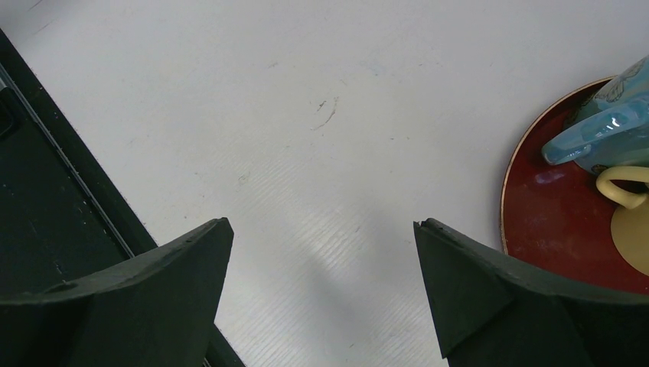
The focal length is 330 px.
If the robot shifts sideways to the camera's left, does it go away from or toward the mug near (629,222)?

away from

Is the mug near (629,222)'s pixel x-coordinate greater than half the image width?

yes

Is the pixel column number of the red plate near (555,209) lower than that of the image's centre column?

no

